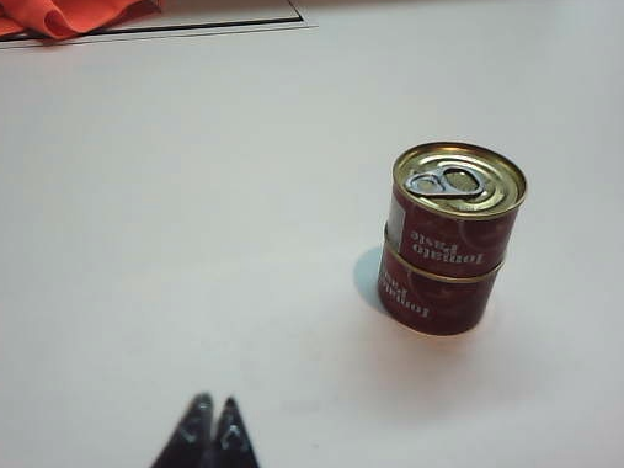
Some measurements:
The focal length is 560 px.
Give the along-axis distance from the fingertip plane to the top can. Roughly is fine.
That'd be 15 cm.

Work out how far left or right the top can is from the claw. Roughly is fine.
I'd say 9 cm to the right.

